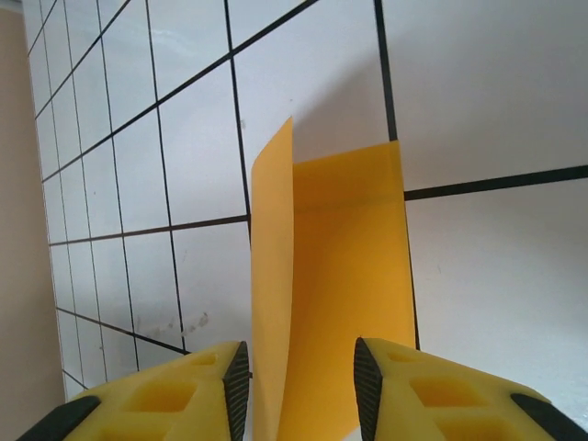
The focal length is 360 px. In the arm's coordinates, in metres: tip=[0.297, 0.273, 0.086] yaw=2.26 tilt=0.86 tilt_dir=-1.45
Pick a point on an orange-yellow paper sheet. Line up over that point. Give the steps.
Orange-yellow paper sheet: at (332, 266)
Going straight down, the gripper lands at: (430, 302)
Error right in the picture ≈ -0.049 m
Error up in the picture ≈ 0.010 m
Picture right, in the arm's axes = (cos(yaw), sin(yaw)) = (cos(2.26), sin(2.26)) = (-0.636, 0.772)
Picture up, in the arm's axes = (-sin(yaw), cos(yaw)) = (-0.772, -0.636)
Move = error right * picture right + error up * picture up = -0.049 * (-0.636, 0.772) + 0.010 * (-0.772, -0.636) = (0.023, -0.044) m
Goal = tip + move = (0.297, 0.273) + (0.023, -0.044) = (0.320, 0.229) m
Length of the move = sqrt(0.023^2 + (-0.044)^2) = 0.050 m
Lined up already (within 0.02 m)? 0.050 >= 0.02, so no
